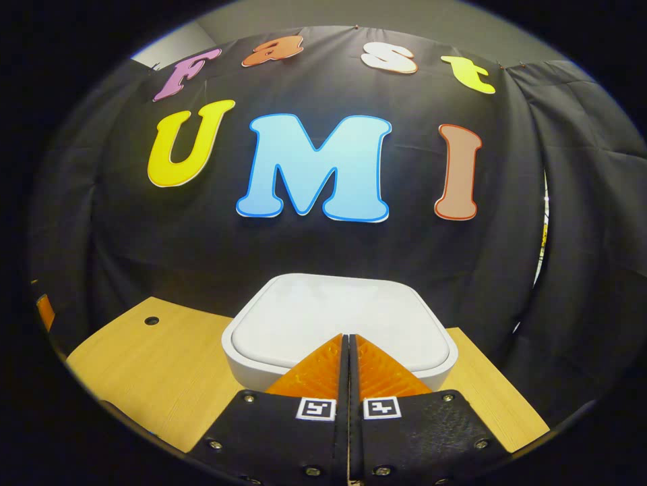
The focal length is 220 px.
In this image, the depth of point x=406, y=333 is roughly 16 centimeters.
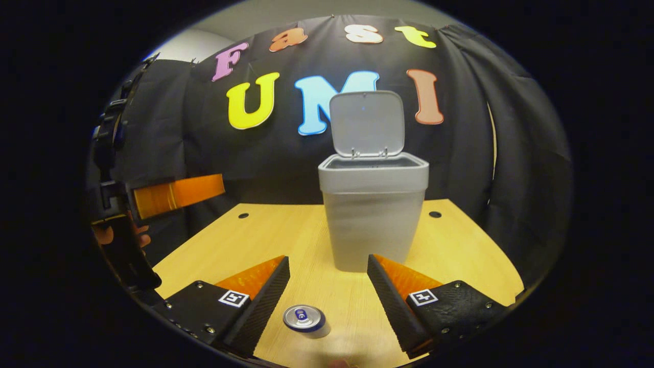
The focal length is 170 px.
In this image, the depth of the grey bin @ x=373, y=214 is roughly 27 centimeters.
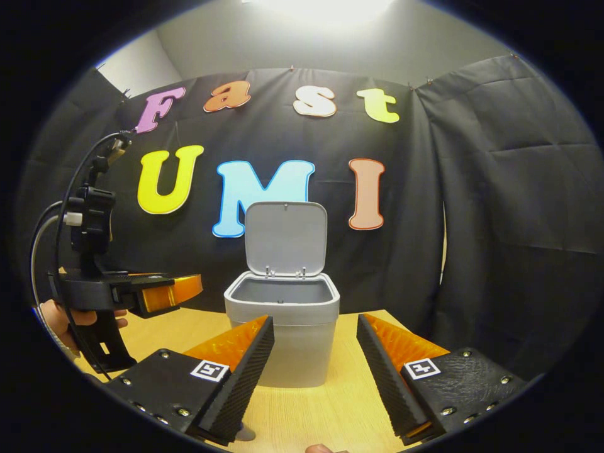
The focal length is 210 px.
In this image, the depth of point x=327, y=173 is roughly 68 centimeters.
